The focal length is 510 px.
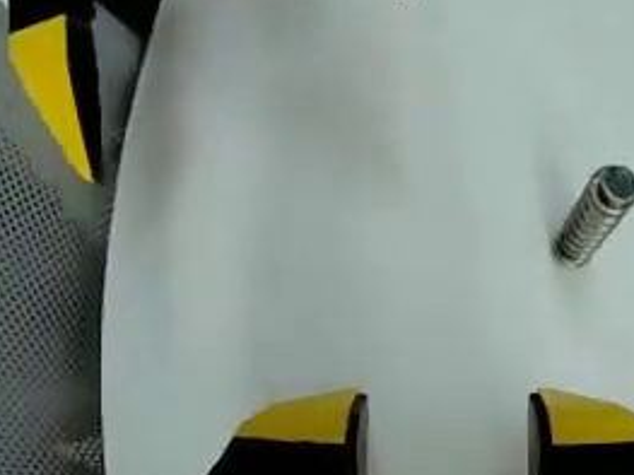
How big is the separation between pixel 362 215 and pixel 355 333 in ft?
0.15

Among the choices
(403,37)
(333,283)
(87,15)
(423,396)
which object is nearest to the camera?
(87,15)

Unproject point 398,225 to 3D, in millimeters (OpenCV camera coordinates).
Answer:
(31, -5, 194)

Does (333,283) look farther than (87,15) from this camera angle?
Yes

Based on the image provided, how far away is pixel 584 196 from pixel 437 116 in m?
0.08

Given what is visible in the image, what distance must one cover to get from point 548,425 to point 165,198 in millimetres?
178

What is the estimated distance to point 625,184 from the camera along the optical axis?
0.13m

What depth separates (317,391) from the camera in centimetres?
17.7

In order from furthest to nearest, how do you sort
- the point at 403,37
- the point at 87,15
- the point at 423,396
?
the point at 403,37, the point at 423,396, the point at 87,15

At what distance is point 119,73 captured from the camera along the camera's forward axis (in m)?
0.25

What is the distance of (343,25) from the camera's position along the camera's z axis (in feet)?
0.78

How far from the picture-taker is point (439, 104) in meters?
0.21

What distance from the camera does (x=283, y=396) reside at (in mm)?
178

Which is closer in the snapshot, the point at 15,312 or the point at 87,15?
the point at 87,15

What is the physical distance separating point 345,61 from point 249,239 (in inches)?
3.74

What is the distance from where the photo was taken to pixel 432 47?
223mm

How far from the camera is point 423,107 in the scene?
0.695ft

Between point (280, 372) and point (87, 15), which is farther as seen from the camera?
point (280, 372)

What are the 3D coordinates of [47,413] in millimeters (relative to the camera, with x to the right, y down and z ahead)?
(-121, 79, 193)

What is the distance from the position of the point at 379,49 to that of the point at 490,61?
0.173 feet

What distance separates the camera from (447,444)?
16.1cm

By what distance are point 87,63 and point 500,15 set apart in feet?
0.63

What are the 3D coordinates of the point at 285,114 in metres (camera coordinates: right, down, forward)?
(-0.015, -0.054, 0.223)
